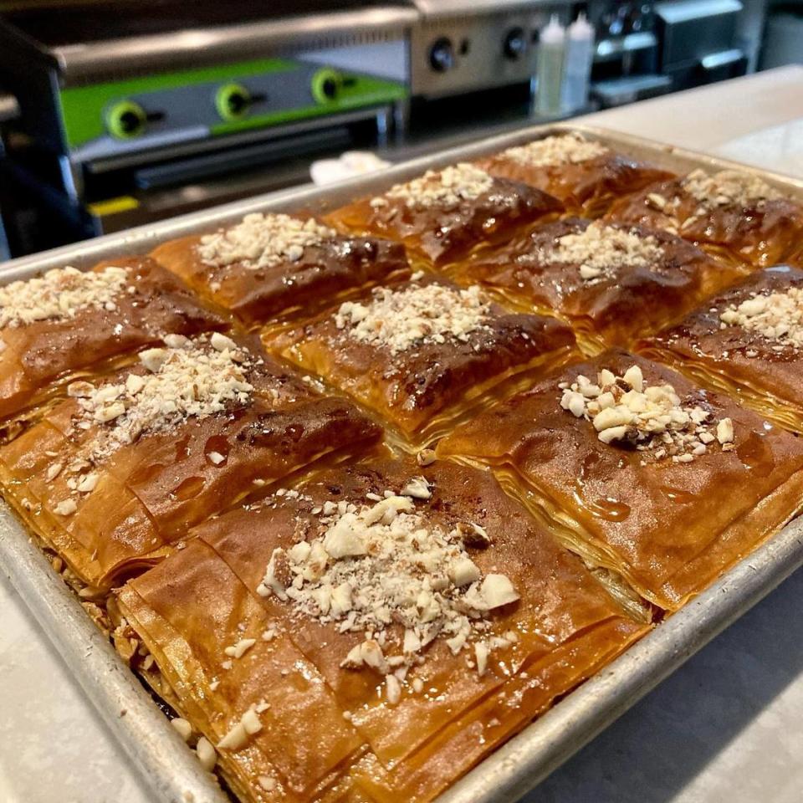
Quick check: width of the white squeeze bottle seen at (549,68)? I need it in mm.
roughly 53 millimeters
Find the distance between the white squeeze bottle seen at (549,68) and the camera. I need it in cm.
roughly 249.9 centimeters
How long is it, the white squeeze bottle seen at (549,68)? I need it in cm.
roughly 20.5 centimeters
